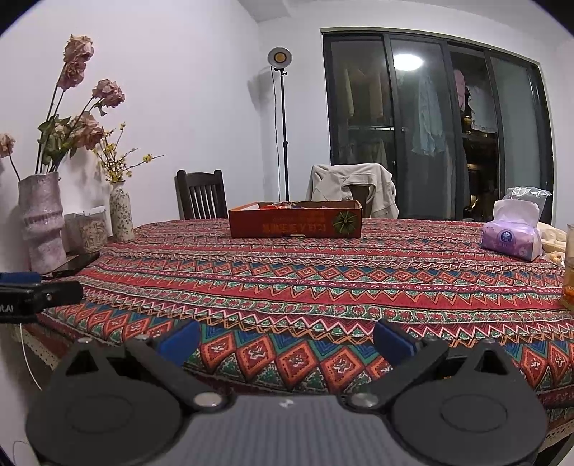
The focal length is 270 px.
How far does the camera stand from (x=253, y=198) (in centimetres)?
208.1

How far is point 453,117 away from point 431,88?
357 millimetres

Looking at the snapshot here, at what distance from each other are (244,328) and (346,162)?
7.314 feet

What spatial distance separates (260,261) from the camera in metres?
0.46

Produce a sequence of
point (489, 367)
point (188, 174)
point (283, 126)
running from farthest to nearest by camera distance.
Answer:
1. point (283, 126)
2. point (188, 174)
3. point (489, 367)

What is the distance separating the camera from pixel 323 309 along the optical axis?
27.8cm

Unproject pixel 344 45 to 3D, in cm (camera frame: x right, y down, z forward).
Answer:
(51.8, -195.8, 181.7)

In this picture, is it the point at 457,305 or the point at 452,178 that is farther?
the point at 452,178

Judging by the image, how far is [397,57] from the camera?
5.705 ft

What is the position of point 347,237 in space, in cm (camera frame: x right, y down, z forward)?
(13.7, -5.0, 61.0)

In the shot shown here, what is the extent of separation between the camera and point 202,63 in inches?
46.85

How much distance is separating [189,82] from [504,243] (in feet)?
4.94

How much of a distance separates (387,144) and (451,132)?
717 mm

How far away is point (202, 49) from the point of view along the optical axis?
45.31 inches

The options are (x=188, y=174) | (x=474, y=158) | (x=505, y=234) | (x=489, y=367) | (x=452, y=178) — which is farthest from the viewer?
(x=474, y=158)

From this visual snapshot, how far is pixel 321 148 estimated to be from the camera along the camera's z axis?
6.813ft

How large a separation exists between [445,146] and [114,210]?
8.663 ft

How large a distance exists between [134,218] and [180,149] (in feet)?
1.48

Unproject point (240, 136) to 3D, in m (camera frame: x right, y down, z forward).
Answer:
(-0.346, -0.890, 1.777)

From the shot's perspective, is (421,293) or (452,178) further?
(452,178)

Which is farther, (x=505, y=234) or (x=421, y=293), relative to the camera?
(x=505, y=234)

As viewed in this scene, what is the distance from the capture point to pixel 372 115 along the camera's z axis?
2014 mm

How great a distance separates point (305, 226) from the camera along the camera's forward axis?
2.042 ft
